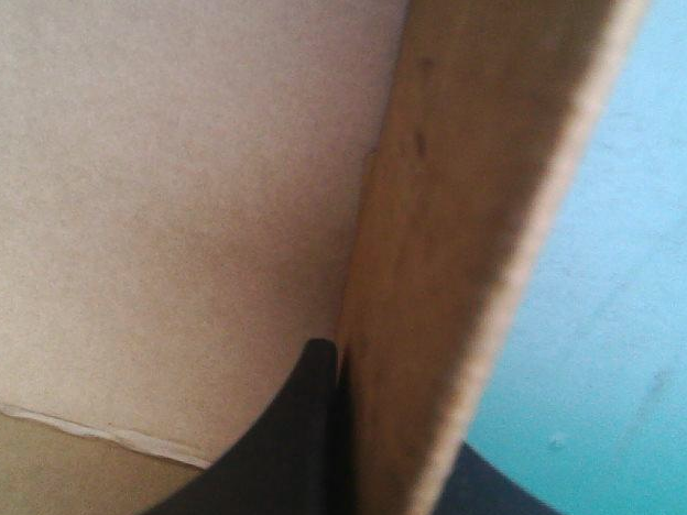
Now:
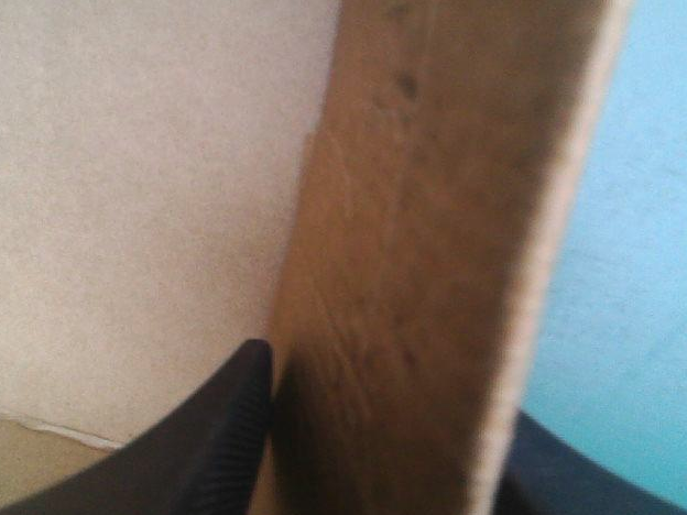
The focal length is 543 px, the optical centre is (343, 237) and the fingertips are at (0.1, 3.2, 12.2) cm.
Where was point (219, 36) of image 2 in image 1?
[205, 32]
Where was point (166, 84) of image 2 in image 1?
[150, 79]
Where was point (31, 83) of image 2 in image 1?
out of view
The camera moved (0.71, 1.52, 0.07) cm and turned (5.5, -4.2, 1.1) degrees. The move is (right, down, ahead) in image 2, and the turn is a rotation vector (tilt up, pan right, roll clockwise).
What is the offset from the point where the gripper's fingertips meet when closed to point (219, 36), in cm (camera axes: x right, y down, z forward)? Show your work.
Same point in image 1: (205, 32)
Lens distortion: small
Corrected for the turn = (205, 32) rotated by (-5.5, 4.2, -1.1) degrees = (247, 94)
Disparity in y = 94 - 36 = 58 px
Pixels from centre = 94 - 237 = -143 px
Depth = (focal length · move down - pixels from centre · move ahead) / disparity = (543 · 1.52 - (-143) · 0.07) / 58 = (825.36 - (-10.01)) / 58 = 835.37 / 58 = 14.4 cm
Right of the camera = (x - centre x) · depth / focal length = (219 - 343) · 14.4 / 543 = -3.3 cm
Down from the camera = (y - centre y) · depth / focal length = (36 - 237) · 14.4 / 543 = -5.3 cm
From the fingertips = (right, down, depth) - fingertips = (-3.3, -5.3, 14.4) - (0.1, 3.2, 12.2) = (-3.4, -8.5, 2.2) cm
Is that point where the fingertips would close? no
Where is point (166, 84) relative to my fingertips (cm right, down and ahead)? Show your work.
Same point in image 1: (150, 79)
Lens distortion: small
Corrected for the turn = (150, 79) rotated by (-5.5, 4.2, -1.1) degrees = (195, 140)
Disparity in y = 140 - 84 = 56 px
Pixels from centre = 140 - 237 = -97 px
Depth = (focal length · move down - pixels from centre · move ahead) / disparity = (543 · 1.52 - (-97) · 0.07) / 56 = (825.36 - (-6.79)) / 56 = 832.15 / 56 = 14.9 cm
Right of the camera = (x - centre x) · depth / focal length = (166 - 343) · 14.9 / 543 = -4.9 cm
Down from the camera = (y - centre y) · depth / focal length = (84 - 237) · 14.9 / 543 = -4.2 cm
From the fingertips = (right, down, depth) - fingertips = (-4.9, -4.2, 14.9) - (0.1, 3.2, 12.2) = (-5.0, -7.4, 2.7) cm
Is that point where the fingertips would close? no
